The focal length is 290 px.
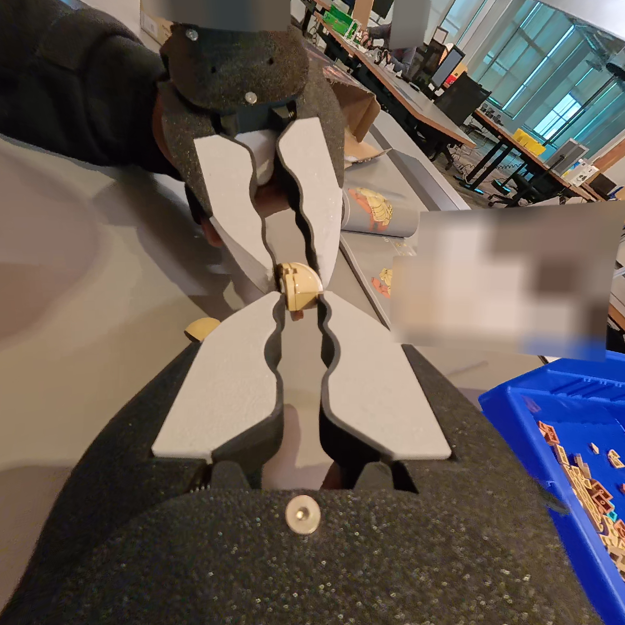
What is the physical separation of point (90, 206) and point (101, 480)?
221mm

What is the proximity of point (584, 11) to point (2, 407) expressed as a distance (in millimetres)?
8589

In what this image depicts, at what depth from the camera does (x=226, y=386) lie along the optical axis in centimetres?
7.8

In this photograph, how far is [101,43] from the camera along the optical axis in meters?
0.179

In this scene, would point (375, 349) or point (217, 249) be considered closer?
point (375, 349)

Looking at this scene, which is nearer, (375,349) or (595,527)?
(375,349)

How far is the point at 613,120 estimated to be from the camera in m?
5.105

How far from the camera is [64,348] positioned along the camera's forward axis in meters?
0.146

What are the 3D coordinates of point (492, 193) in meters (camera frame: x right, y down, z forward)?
(3.056, -2.021, 5.023)

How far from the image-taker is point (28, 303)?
0.492 ft

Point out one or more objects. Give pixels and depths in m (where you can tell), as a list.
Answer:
- instruction booklet (378, 210): 0.341 m
- seated person (400, 54)

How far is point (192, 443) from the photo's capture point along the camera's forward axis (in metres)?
0.063

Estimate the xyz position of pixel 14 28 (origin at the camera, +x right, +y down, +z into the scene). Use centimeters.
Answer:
(-17.7, -16.9, 16.7)

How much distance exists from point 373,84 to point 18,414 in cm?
323.5

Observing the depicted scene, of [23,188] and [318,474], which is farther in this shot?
[23,188]

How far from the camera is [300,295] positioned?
137 mm

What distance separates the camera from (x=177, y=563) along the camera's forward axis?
43mm

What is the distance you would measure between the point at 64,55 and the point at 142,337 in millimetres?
180
